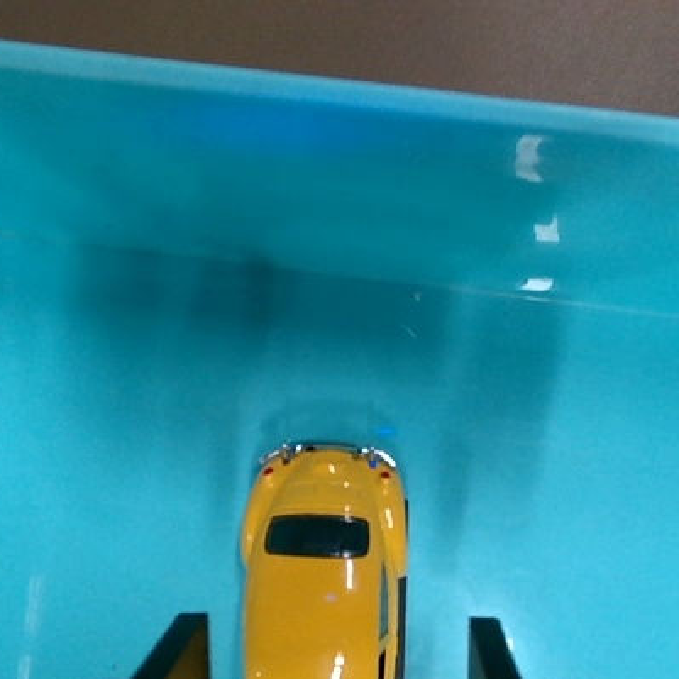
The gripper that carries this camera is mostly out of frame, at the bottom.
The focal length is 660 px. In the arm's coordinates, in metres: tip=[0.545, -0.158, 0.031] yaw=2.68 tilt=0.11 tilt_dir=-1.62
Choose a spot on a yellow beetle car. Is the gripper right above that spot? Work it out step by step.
Yellow beetle car: at (322, 645)
Where the gripper would land: (341, 647)
Offset right in the image ~ -0.004 m
Offset up in the image ~ 0.003 m
Image right, in the arm's axes = (cos(yaw), sin(yaw)) = (cos(2.68), sin(2.68)) = (-0.895, 0.445)
Image up, in the arm's axes = (-sin(yaw), cos(yaw)) = (-0.445, -0.895)
Move = offset right * image right + offset up * image up = -0.004 * (-0.895, 0.445) + 0.003 * (-0.445, -0.895) = (0.002, -0.004) m
Goal = tip + move = (0.545, -0.158) + (0.002, -0.004) = (0.547, -0.162) m
Length of the move = sqrt(0.002**2 + (-0.004)**2) = 0.004 m
Lined up (within 0.02 m)? 0.004 < 0.02, so yes
